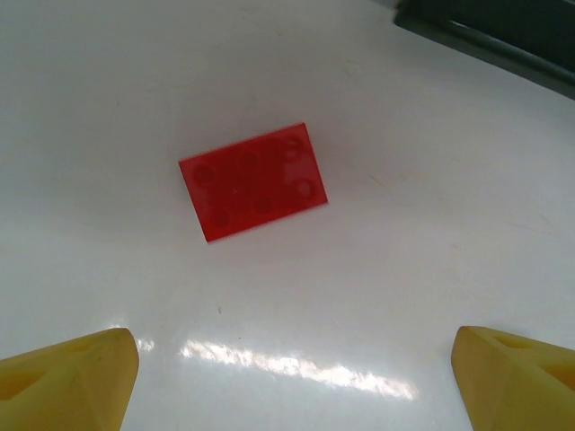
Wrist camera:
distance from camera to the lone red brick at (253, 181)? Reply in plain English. In camera coordinates, the lone red brick at (253, 181) has a depth of 12.7 cm.
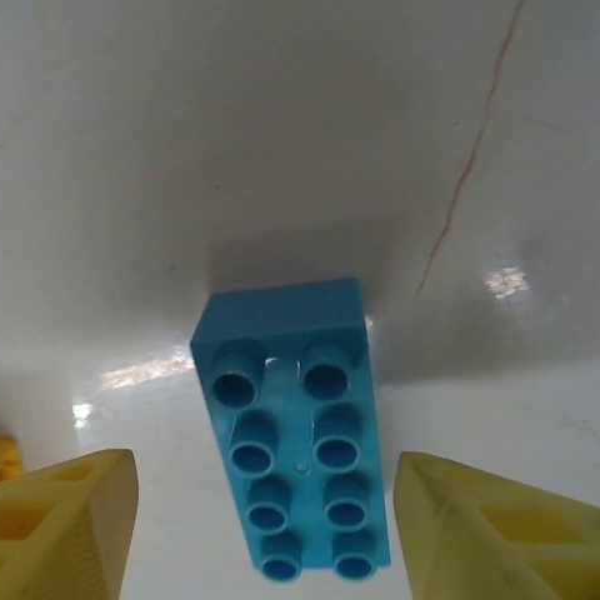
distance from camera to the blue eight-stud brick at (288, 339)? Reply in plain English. In camera coordinates, the blue eight-stud brick at (288, 339) has a depth of 8.5 cm.
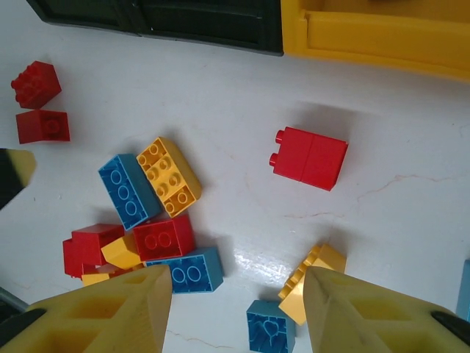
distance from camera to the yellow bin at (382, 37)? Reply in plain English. In camera coordinates, the yellow bin at (382, 37) has a depth of 15.2 cm.
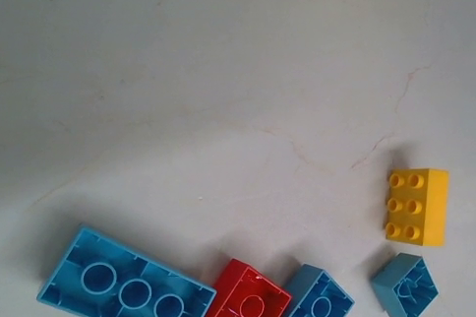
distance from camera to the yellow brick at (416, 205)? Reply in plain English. In camera coordinates, the yellow brick at (416, 205) has a depth of 23.7 cm.
